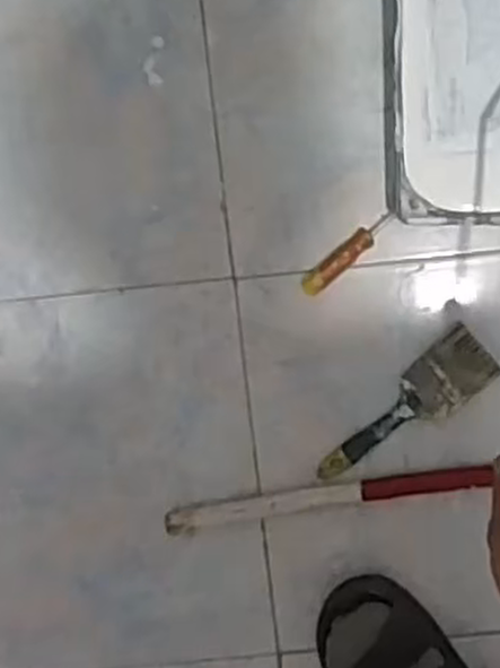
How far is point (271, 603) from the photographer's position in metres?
0.919

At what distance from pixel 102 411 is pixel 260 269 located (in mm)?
213

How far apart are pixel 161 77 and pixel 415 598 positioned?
577 mm

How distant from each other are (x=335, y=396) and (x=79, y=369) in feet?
0.846

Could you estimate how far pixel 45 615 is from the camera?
0.948 meters

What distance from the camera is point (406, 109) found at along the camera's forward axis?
79.6cm

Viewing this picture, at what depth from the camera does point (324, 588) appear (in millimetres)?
902

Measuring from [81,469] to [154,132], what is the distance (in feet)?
1.127

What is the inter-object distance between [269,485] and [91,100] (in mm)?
416

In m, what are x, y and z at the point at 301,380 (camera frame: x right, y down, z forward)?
(0.053, 0.045, 0.875)

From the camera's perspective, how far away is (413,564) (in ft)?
2.920

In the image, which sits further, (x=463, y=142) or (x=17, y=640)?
(x=17, y=640)

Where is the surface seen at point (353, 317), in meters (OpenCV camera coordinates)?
(0.103, -0.017, 0.858)

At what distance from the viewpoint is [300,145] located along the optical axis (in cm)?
85.5

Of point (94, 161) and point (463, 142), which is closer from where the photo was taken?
point (463, 142)

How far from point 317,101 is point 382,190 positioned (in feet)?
0.356

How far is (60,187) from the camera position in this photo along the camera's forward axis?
2.898ft

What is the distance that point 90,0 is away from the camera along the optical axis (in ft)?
2.794

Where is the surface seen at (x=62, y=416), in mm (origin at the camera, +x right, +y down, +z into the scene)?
(-184, 81, 912)

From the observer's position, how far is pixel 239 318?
2.884 ft

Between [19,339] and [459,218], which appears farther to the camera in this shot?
[19,339]
